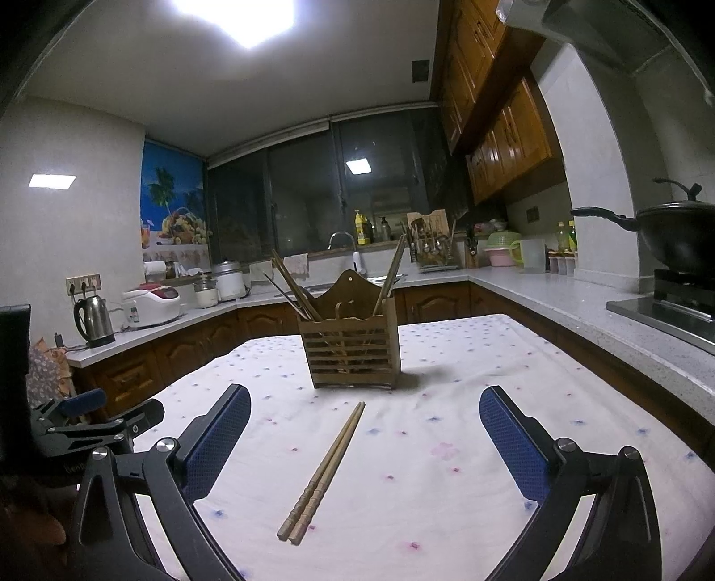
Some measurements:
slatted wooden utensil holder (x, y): 350,350
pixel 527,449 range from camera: 63 millimetres
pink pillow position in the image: not in frame
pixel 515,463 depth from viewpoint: 69 millimetres
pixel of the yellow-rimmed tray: not in view
